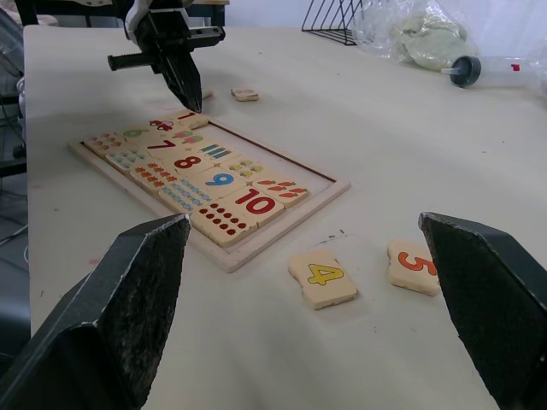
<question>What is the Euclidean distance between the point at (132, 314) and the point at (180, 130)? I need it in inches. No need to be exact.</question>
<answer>10 in.</answer>
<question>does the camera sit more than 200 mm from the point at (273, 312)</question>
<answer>No.</answer>
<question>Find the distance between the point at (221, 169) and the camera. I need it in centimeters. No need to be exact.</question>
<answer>26 cm.</answer>
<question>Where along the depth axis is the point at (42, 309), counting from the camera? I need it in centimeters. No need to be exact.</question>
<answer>15 cm.</answer>
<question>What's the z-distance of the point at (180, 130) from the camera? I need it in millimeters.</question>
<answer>310 mm.</answer>
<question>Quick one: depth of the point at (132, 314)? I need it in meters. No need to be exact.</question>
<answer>0.06 m.</answer>
